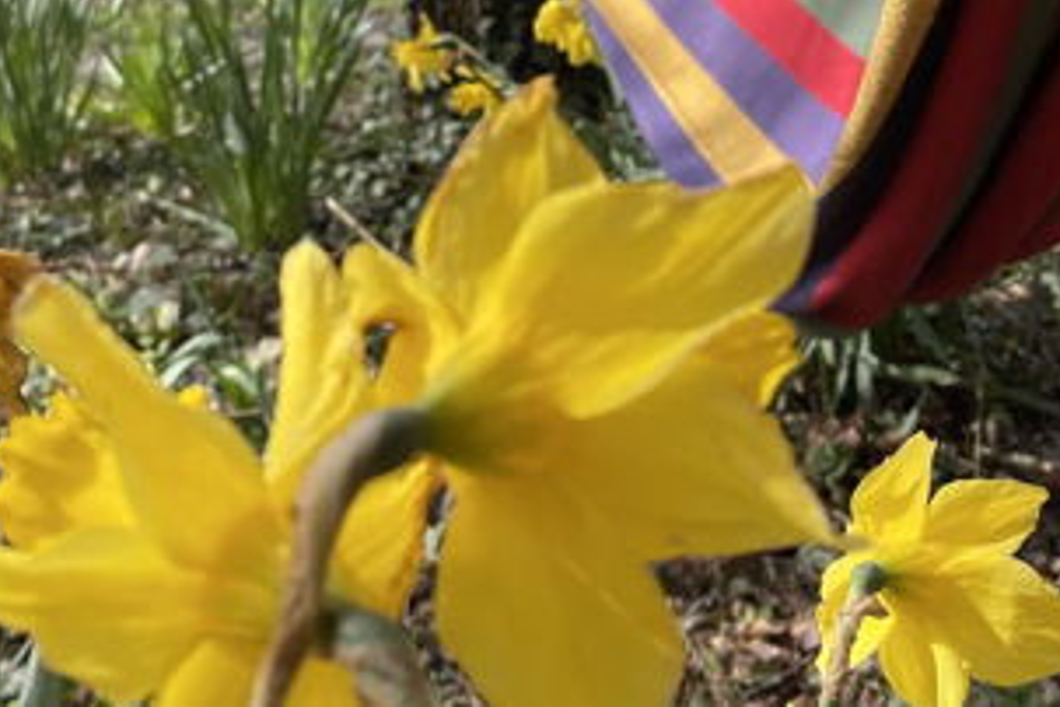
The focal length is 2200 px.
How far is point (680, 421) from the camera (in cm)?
24.4
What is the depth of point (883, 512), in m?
0.290
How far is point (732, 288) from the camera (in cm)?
24.2
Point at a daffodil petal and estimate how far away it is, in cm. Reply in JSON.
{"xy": [638, 281], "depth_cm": 24.2}
